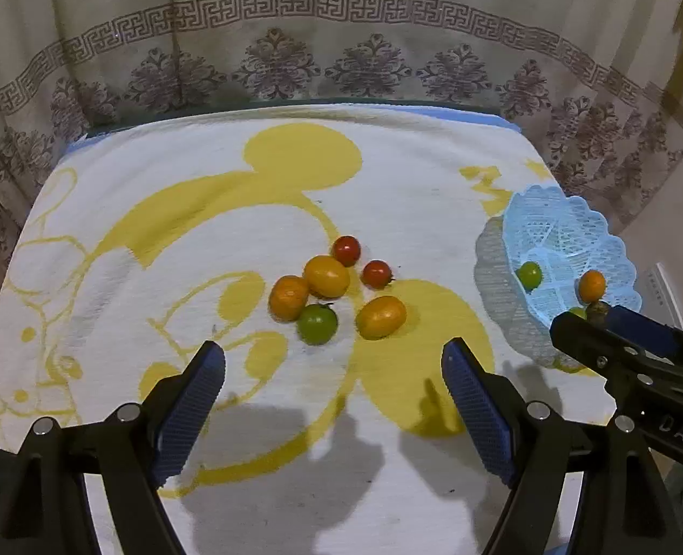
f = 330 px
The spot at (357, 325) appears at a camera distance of 29.8 cm.
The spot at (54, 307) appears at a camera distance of 26.5 cm.
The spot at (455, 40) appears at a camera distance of 41.2 cm.
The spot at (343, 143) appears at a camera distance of 42.2 cm.
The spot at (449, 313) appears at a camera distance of 31.4 cm.
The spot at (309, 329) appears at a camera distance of 27.7 cm.
